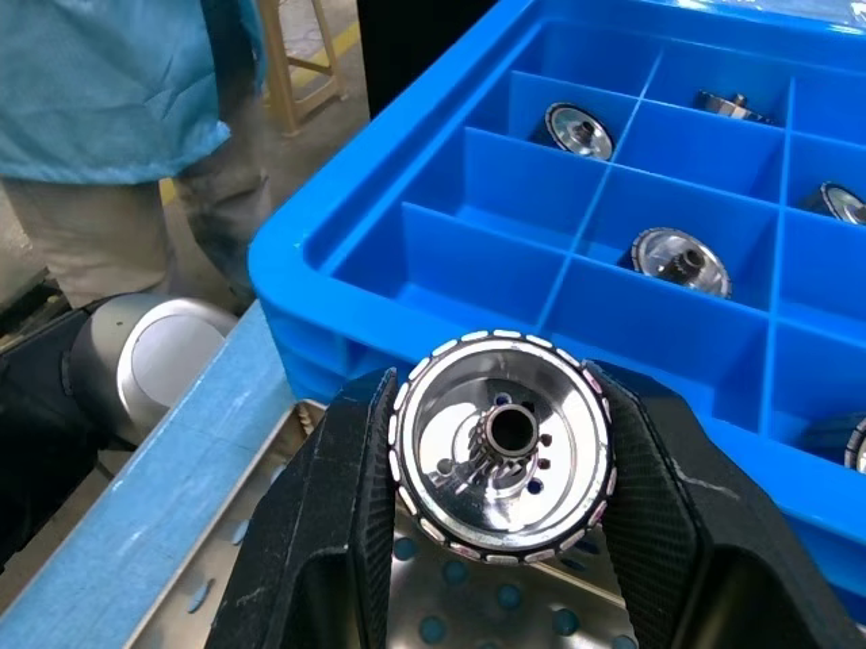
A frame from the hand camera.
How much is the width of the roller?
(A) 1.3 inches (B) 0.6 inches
(A) 1.3 inches
